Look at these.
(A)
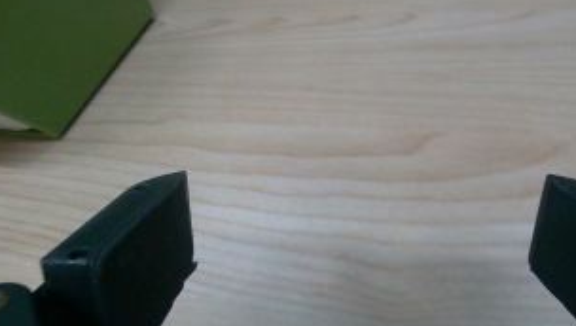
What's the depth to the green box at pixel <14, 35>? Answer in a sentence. It's roughly 20.0cm from the lens.
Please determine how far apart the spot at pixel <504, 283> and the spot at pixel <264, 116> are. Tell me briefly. Somewhere around 12.9cm.
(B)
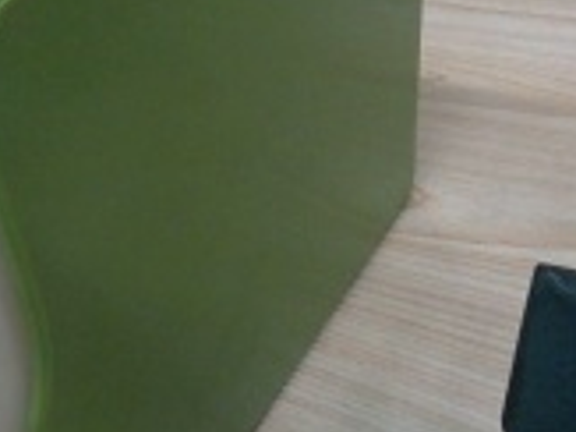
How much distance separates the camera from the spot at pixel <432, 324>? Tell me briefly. Looks like 20.9cm.
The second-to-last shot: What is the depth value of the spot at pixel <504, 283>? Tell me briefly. 12.7cm, roughly.
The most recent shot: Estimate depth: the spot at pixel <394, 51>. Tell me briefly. 19.8cm, roughly.
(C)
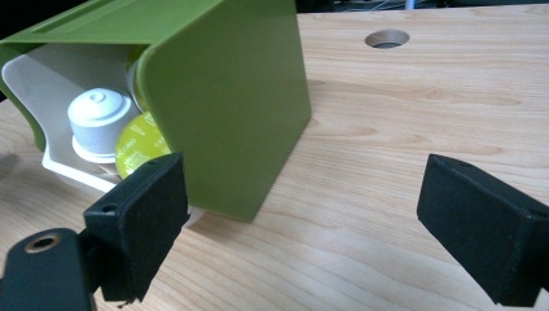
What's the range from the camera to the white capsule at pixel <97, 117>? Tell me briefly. Looks like 17.2cm.
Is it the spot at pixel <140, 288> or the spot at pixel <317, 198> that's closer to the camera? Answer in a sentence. The nearer one is the spot at pixel <140, 288>.
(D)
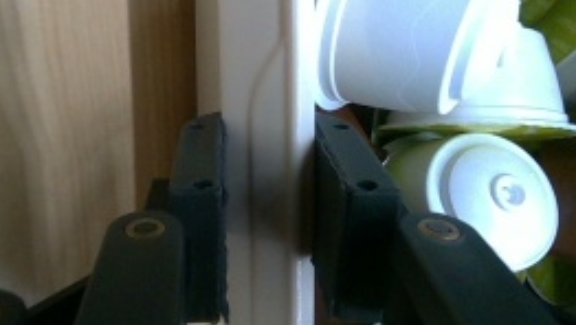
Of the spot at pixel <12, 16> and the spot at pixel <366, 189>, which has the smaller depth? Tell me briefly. The spot at pixel <366, 189>, by the look of it.
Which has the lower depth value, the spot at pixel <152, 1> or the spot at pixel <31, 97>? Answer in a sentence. The spot at pixel <31, 97> is closer to the camera.
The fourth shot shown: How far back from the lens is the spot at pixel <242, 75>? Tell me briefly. Maybe 8.5cm.
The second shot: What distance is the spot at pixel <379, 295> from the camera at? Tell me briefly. Roughly 21.7cm.
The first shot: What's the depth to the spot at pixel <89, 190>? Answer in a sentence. The spot at pixel <89, 190> sits about 19.6cm away.
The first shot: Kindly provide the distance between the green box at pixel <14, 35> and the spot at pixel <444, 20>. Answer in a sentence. It comes to 21.7cm.
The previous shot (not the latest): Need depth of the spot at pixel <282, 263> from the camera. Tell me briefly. About 16.8cm from the camera.
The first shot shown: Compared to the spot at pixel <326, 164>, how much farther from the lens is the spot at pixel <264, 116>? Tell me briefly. 2.9cm behind.
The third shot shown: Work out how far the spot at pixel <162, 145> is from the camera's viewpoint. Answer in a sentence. That's 15.2cm.
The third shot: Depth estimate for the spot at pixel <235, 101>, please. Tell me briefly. 15.5cm from the camera.
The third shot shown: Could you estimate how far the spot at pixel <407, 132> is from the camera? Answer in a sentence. I'd say 22.1cm.
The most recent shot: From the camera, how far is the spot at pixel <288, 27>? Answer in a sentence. That's 7.9cm.
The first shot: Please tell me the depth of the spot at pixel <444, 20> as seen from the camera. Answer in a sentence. I'd estimate 22.8cm.
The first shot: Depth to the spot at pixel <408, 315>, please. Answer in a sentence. It's roughly 12.7cm from the lens.
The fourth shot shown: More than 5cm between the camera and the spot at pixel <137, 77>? Yes
